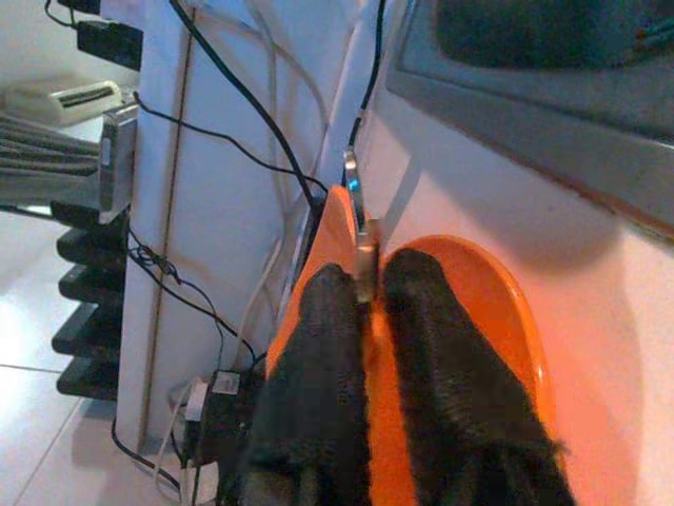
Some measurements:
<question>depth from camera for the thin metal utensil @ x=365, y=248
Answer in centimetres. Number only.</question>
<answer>10.2</answer>
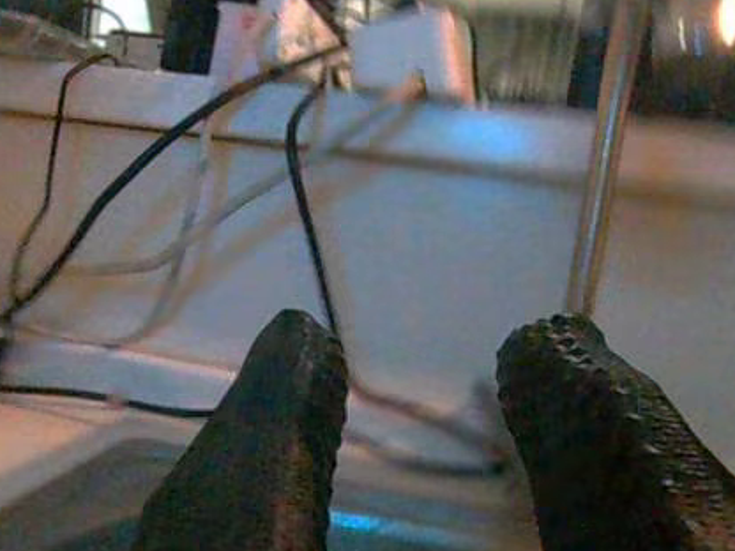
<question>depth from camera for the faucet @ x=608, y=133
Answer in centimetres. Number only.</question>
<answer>40.0</answer>
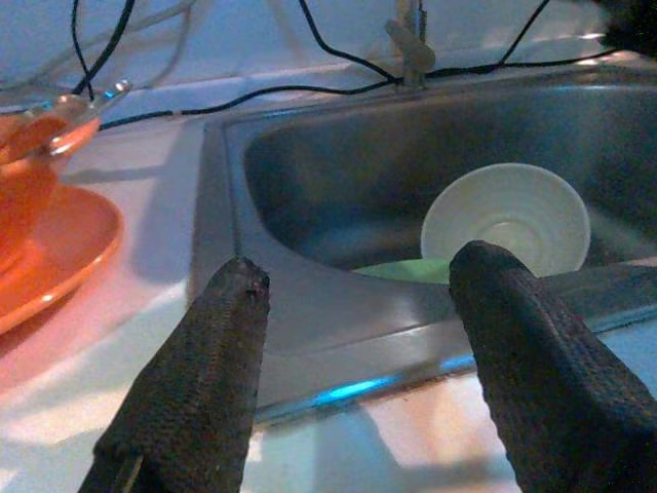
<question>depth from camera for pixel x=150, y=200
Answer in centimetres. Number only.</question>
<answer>29.2</answer>
